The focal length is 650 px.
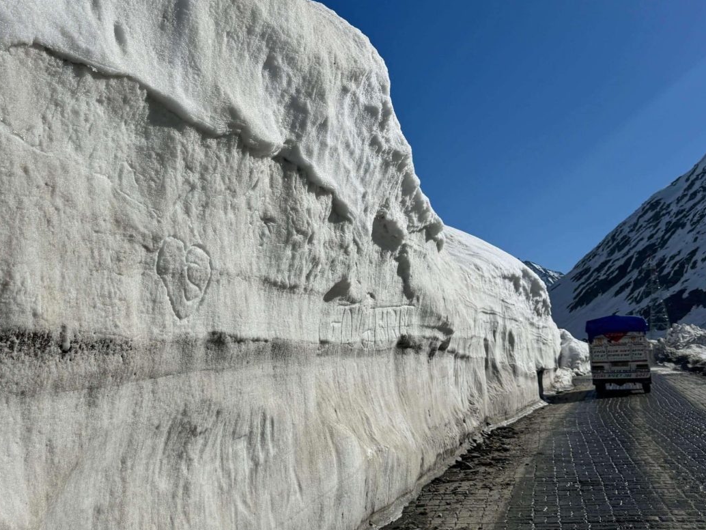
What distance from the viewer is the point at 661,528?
5.26m

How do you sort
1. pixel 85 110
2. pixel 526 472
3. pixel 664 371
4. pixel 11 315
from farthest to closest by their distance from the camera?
pixel 664 371 > pixel 526 472 > pixel 85 110 > pixel 11 315

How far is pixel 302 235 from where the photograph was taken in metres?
5.17

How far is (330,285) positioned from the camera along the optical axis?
232 inches

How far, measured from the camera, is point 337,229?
6005mm

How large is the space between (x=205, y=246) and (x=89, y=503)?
161cm

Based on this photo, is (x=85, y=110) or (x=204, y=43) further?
(x=204, y=43)

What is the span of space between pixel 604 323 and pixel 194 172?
19.0 m

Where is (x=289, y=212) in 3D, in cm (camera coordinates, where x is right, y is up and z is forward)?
(-50, 41, 501)

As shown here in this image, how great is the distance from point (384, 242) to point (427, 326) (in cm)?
195

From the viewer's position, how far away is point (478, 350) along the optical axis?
12.9 meters

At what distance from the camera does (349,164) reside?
20.9 ft

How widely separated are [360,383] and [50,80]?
172 inches

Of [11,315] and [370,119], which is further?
[370,119]

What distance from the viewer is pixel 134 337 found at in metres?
3.35

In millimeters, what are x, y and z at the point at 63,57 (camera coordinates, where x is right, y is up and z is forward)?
(-1375, 986, 3022)

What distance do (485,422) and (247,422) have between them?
27.1ft

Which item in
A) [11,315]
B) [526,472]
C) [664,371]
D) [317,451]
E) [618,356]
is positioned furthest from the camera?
[664,371]

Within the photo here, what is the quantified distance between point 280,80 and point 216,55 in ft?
2.85

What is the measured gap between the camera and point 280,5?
4.96 metres

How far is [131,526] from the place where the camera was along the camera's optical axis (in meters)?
3.18

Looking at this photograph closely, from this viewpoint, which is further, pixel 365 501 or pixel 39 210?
pixel 365 501

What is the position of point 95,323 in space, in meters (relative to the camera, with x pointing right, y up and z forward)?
(-1.26, -0.28, 3.11)
